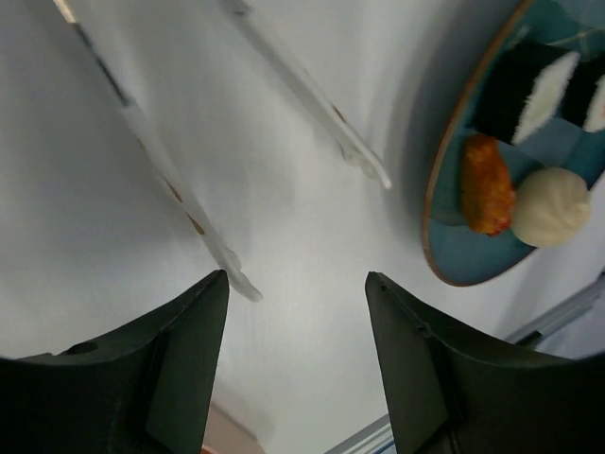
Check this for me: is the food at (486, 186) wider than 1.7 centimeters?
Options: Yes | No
Yes
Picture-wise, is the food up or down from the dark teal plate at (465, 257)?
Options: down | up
up
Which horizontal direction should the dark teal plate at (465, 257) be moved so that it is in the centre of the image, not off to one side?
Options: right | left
left
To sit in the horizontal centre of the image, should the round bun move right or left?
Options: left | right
left
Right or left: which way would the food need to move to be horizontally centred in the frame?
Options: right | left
left
